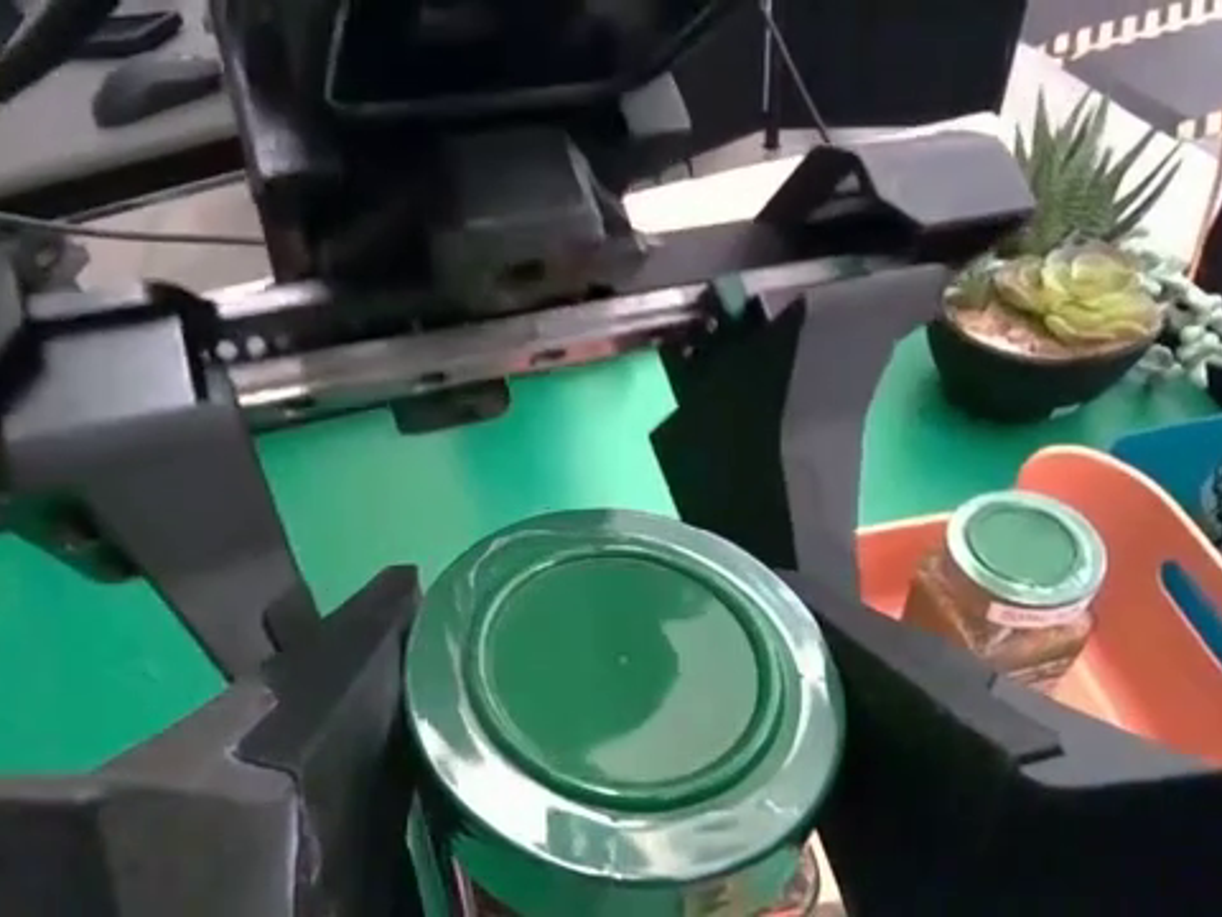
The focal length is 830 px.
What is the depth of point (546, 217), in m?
0.104
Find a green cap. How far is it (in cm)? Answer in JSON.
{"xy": [1022, 543], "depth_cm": 25.5}
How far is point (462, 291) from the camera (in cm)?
11.2
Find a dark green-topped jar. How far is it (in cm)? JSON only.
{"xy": [625, 701], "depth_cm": 7.9}
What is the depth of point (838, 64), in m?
1.955
